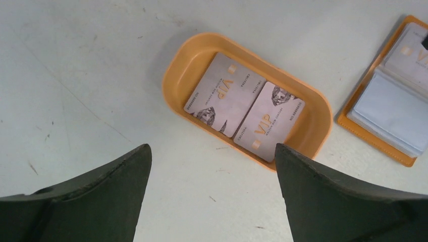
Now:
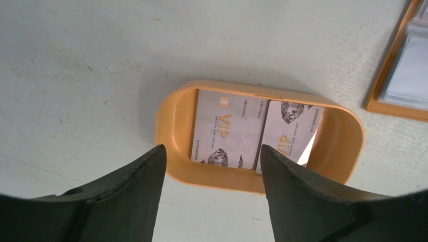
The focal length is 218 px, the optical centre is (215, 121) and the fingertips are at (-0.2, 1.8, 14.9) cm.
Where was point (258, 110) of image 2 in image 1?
[254, 86]
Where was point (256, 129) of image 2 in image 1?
[248, 101]
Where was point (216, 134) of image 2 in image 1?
[214, 93]
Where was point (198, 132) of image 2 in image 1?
[200, 86]
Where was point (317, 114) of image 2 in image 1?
[299, 107]
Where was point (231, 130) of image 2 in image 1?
[227, 94]
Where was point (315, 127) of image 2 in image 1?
[294, 117]
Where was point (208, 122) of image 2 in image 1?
[212, 81]
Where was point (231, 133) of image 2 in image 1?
[226, 97]
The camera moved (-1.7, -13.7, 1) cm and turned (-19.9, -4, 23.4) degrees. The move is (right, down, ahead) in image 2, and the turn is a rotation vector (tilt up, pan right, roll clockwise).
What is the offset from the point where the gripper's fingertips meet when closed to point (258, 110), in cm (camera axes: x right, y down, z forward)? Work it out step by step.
Same point in image 1: (254, 86)
Lens distortion: small
Corrected for the turn = (254, 86) rotated by (19.9, 4, -23.4) degrees = (239, -18)
Parallax in y = -18 - 110 = -128 px
Pixels from centre = -18 - 121 = -139 px
Depth = (focal length * move down - pixels from centre * move ahead) / parallax = (218 * (-13.7) - (-139) * 1) / (-128) = (-2986.6 - (-139)) / (-128) = -2847.6 / (-128) = 22.2 cm
Right of the camera = (x - centre x) * depth / focal length = (258 - 215) * 22.2 / 218 = 4.4 cm
Down from the camera = (y - centre y) * depth / focal length = (110 - 121) * 22.2 / 218 = -1.1 cm
Offset = (right, down, depth) - fingertips = (4.4, -1.1, 22.2) - (-0.2, 1.8, 14.9) = (4.6, -2.9, 7.3) cm
Between the fingers? no
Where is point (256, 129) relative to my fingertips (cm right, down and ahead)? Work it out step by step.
Same point in image 1: (248, 101)
Lens distortion: small
Corrected for the turn = (248, 101) rotated by (19.9, 4, -23.4) degrees = (239, 3)
Parallax in y = 3 - 129 = -126 px
Pixels from centre = 3 - 121 = -118 px
Depth = (focal length * move down - pixels from centre * move ahead) / parallax = (218 * (-13.7) - (-118) * 1) / (-126) = (-2986.6 - (-118)) / (-126) = -2868.6 / (-126) = 22.8 cm
Right of the camera = (x - centre x) * depth / focal length = (256 - 215) * 22.8 / 218 = 4.3 cm
Down from the camera = (y - centre y) * depth / focal length = (129 - 121) * 22.8 / 218 = 0.8 cm
Offset = (right, down, depth) - fingertips = (4.3, 0.8, 22.8) - (-0.2, 1.8, 14.9) = (4.5, -1.0, 7.9) cm
Between the fingers? no
